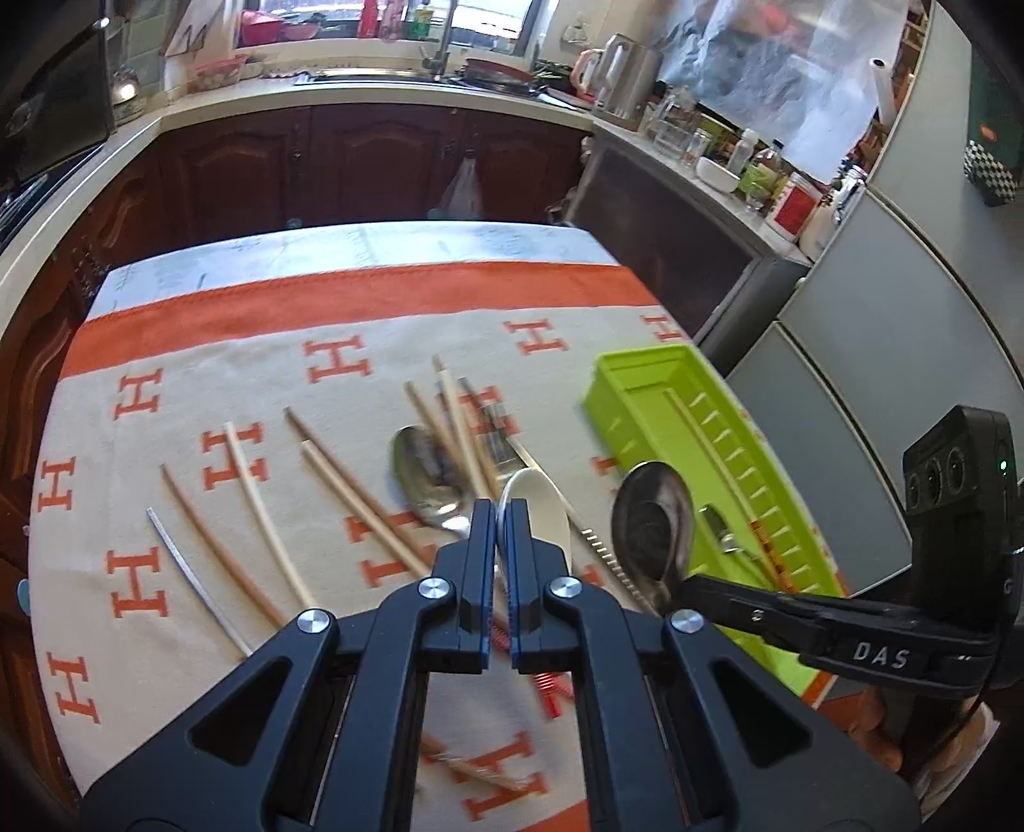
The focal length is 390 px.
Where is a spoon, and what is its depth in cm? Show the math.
Pixel: (424, 472)
Endpoints: (405, 497), (456, 472)
Size in the image = √((456 - 405)² + (497 - 472)²) = 57 px
Real size ≈ 3.4 cm
Distance = focal length · real size / size in the image = 390 · 3.4 / 57 = 23.3 cm
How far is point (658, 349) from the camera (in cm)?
31.5
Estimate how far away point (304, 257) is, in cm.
34.9
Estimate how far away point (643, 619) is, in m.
0.069
